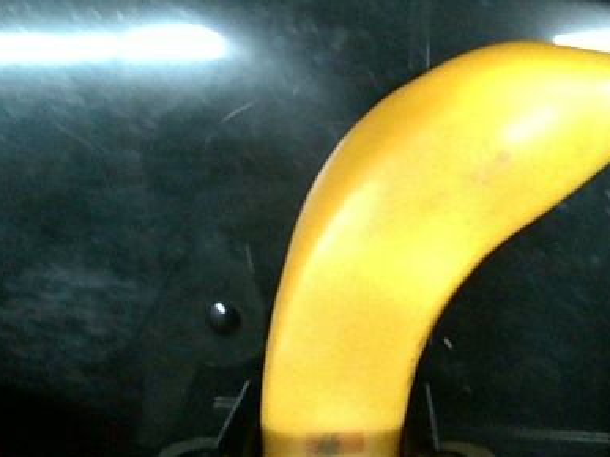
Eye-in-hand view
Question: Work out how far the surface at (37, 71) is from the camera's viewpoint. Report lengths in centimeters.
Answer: about 17 cm

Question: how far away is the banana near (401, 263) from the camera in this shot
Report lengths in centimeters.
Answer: about 12 cm

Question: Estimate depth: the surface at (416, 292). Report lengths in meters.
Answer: about 0.12 m

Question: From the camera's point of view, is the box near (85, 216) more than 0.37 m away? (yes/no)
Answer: no

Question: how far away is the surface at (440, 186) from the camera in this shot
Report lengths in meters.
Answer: about 0.11 m

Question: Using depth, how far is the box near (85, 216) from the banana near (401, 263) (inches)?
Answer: about 4 in

